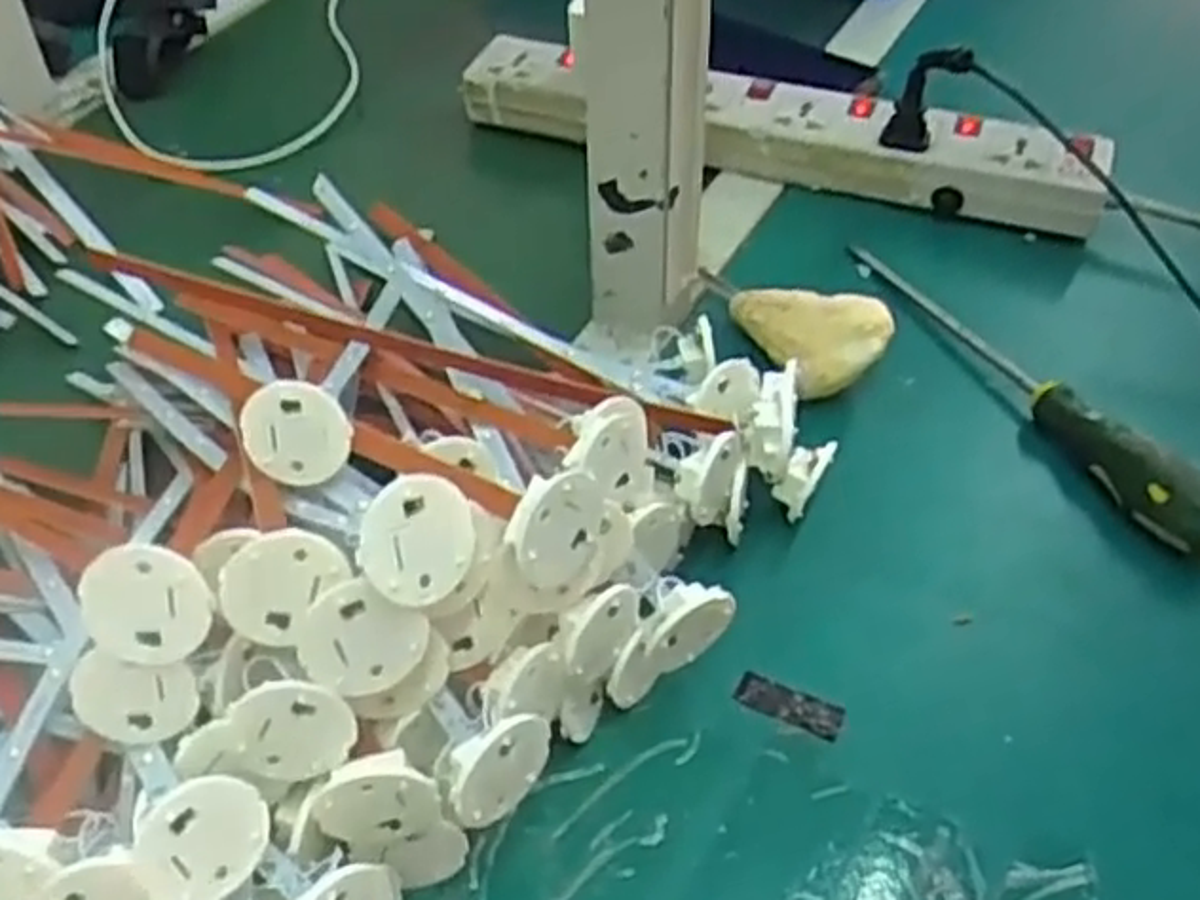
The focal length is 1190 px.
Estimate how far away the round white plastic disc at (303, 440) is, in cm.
42.5
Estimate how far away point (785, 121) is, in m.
0.695
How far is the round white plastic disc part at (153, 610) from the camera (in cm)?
35.9
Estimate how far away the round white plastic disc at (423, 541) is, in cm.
35.7
